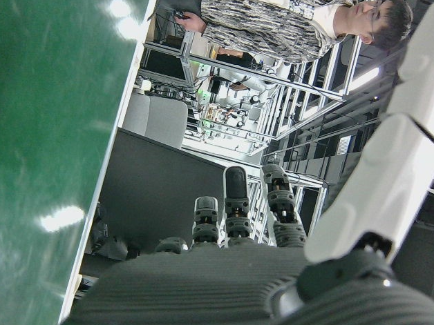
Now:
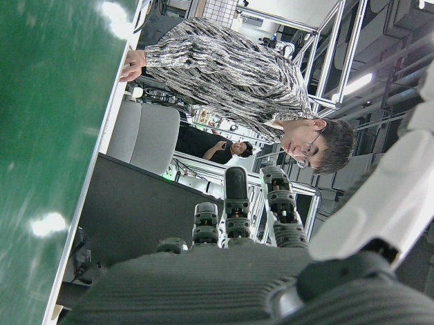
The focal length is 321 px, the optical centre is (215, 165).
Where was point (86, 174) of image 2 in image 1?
[116, 123]
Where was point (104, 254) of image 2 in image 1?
[120, 228]
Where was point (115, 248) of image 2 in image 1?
[131, 221]
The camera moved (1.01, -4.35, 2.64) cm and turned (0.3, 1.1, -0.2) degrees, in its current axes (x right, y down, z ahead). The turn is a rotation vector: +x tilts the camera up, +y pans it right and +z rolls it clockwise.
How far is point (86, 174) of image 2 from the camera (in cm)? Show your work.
In image 1: (116, 123)
Lens distortion: small
With the camera's turn undone = (116, 123) rotated by (-0.3, -1.1, 0.2) degrees = (109, 124)
Parallax in y = 124 − 174 = -50 px
Pixels from centre = 124 − 165 = -41 px
Depth = (focal length × move down − pixels from centre × move ahead) ÷ parallax = (321 × (-4.35) − (-41) × 2.64) ÷ (-50) = (-1396.35 − (-108.24)) ÷ (-50) = -1288.11 ÷ (-50) = 25.8 cm
